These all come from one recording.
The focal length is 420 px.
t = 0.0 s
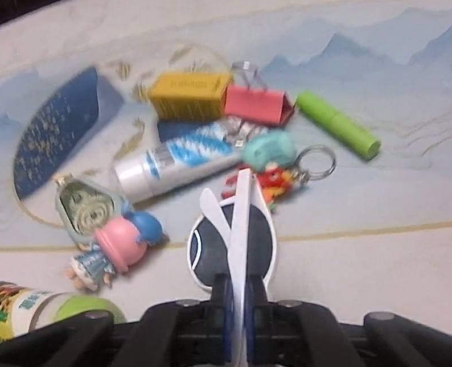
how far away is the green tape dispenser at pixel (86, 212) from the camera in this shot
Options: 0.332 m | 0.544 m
0.332 m
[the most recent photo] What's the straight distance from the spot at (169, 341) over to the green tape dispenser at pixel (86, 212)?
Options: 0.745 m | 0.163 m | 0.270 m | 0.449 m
0.270 m
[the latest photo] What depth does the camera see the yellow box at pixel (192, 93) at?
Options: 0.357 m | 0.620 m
0.357 m
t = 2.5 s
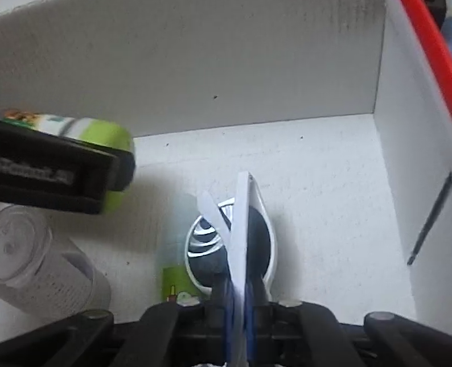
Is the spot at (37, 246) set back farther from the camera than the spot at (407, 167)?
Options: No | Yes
No
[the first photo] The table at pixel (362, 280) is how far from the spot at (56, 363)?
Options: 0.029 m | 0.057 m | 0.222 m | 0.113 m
0.222 m
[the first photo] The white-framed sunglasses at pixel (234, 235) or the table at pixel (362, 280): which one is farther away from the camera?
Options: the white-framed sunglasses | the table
the table
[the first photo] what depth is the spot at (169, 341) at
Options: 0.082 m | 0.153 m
0.082 m
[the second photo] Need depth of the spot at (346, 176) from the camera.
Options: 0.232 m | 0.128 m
0.232 m
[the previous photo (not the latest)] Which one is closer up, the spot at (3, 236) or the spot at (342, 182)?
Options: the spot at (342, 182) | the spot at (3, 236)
the spot at (342, 182)
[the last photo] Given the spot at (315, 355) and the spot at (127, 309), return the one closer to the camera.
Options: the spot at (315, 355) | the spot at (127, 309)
the spot at (315, 355)
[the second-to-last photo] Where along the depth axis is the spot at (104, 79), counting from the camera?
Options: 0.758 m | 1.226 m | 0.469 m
0.469 m
